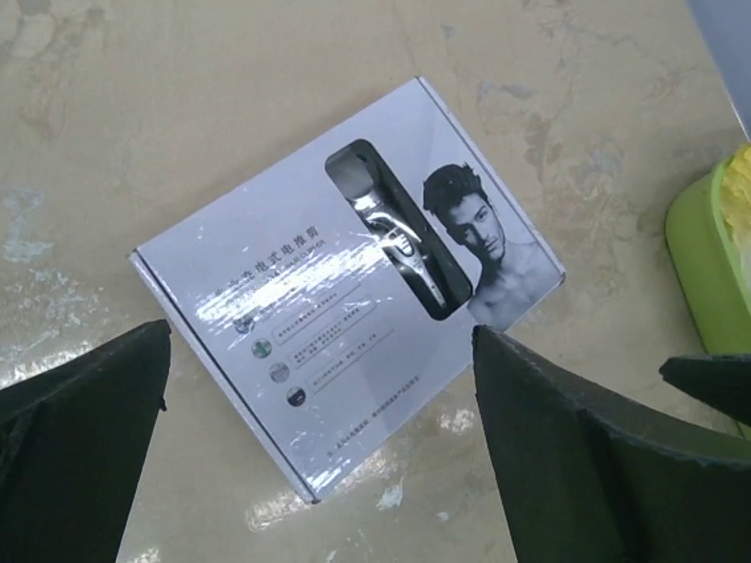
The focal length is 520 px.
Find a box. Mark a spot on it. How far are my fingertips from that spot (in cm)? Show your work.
Where the fingertips would meet: at (319, 333), depth ≈ 14.8 cm
Box: at (329, 289), depth ≈ 37.3 cm
Ahead = object depth − fingertip depth = 37.3 − 14.8 = 22.5 cm
Right of the fingertips ≈ -0.5 cm
Down from the fingertips ≈ 0.5 cm
Straight-line distance = √(ahead² + right² + down²) = √(22.5² + (-0.5)² + 0.5²) = 22.5 cm
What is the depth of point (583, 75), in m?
0.560
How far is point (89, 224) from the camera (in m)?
0.395
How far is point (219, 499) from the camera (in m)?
0.381
